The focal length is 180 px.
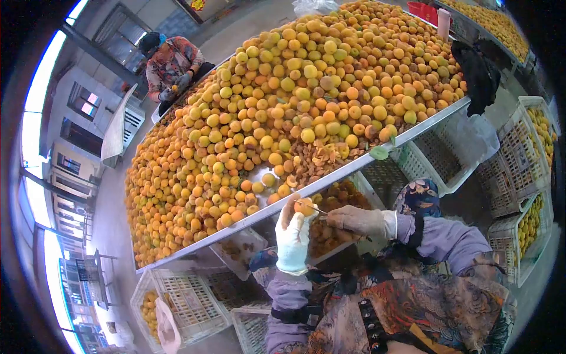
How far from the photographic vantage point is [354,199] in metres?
0.719

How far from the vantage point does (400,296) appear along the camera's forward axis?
23.2cm

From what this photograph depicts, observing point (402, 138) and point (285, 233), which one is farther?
point (402, 138)

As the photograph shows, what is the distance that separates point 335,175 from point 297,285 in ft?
0.906

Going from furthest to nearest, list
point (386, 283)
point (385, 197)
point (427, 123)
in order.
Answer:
point (385, 197) > point (427, 123) > point (386, 283)

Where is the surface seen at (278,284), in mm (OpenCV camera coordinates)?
(-24, 210, 327)

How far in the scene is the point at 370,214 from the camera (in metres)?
0.320

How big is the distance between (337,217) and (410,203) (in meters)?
0.205

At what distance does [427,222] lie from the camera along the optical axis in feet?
0.903

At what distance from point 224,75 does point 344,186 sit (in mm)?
670

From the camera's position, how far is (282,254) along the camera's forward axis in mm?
338

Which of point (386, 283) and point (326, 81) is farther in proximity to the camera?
point (326, 81)

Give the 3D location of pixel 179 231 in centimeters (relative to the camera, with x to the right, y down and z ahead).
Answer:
(-43.9, 19.6, 59.7)

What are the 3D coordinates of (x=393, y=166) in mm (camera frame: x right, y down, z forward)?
(534, -75, 831)

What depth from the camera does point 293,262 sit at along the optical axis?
33.8 cm

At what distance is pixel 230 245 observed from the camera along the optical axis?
3.228ft

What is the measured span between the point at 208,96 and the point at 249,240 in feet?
2.487

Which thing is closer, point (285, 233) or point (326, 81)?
point (285, 233)

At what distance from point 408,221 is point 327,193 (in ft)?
1.630

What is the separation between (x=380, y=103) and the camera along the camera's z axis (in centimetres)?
45.4

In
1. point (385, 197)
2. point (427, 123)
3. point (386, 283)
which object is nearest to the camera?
point (386, 283)

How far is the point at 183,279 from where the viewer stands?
629 millimetres

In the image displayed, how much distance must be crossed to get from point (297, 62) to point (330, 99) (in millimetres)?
166
